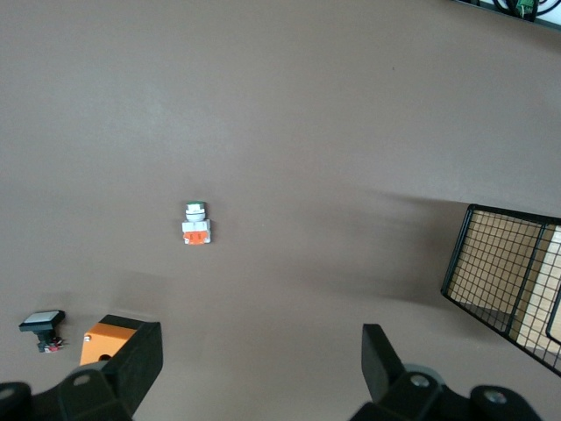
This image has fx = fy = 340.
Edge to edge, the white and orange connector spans 3.9 cm.
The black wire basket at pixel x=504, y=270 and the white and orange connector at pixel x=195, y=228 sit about 43.1 cm from each other.
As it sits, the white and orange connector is 2.9 cm tall.
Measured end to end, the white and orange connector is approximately 6.4 cm.
